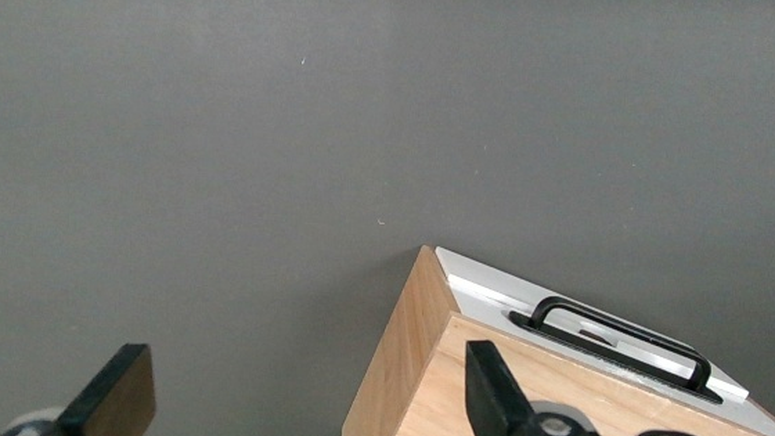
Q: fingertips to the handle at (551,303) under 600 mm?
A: Yes
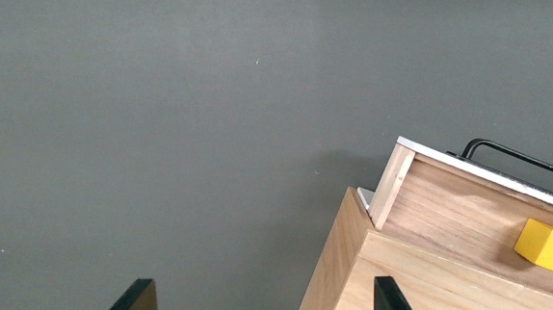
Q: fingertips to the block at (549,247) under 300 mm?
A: No
